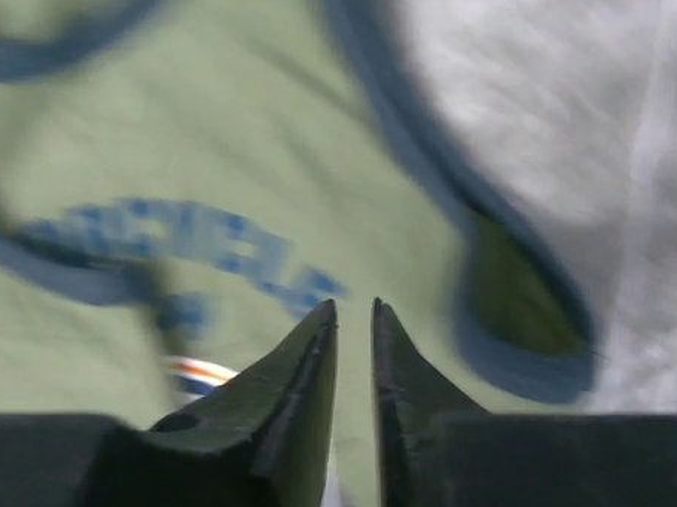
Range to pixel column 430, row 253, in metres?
0.221
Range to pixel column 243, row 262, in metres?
0.245
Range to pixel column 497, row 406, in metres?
0.223
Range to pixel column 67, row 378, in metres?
0.283
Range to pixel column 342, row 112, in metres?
0.219
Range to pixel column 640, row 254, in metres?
0.196
